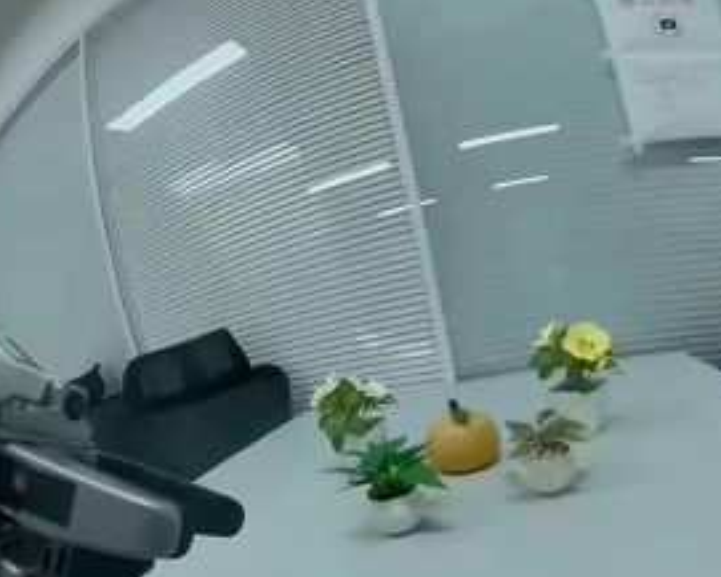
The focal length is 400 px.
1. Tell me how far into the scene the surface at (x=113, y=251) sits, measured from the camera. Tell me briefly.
I'd estimate 57.5 inches.
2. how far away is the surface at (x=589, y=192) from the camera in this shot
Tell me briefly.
Maybe 35.4 inches.
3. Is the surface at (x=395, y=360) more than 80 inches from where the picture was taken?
no
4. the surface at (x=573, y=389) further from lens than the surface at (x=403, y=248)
no
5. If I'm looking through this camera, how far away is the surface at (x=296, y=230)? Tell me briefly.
Roughly 46.1 inches from the viewpoint.
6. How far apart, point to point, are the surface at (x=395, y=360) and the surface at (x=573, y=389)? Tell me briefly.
Somewhere around 25.1 inches.
